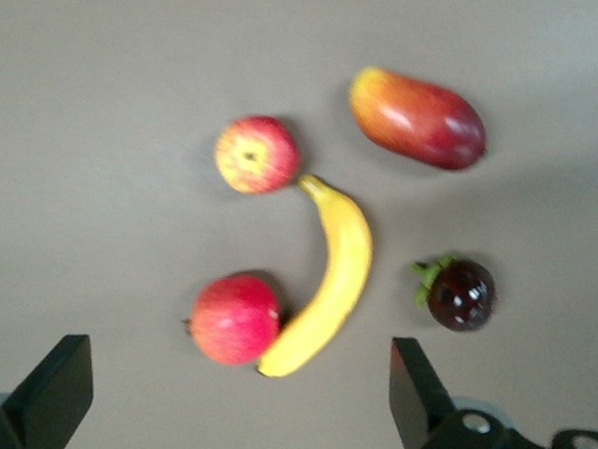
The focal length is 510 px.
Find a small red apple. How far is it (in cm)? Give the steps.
Position in the image: (234, 320)
Edge pixels: (203, 351), (269, 285)
Span in pixels = sqrt((269 - 203)^2 + (351 - 285)^2) = 93 px
Actual span ≈ 8.0 cm
Distance = focal length * actual span / span in pixels = 510 * 8.0 / 93 = 43.9 cm
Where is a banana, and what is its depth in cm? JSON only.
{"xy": [318, 322], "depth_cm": 44.9}
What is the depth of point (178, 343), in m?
0.510
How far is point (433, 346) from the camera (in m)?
0.470
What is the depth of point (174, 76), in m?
0.494
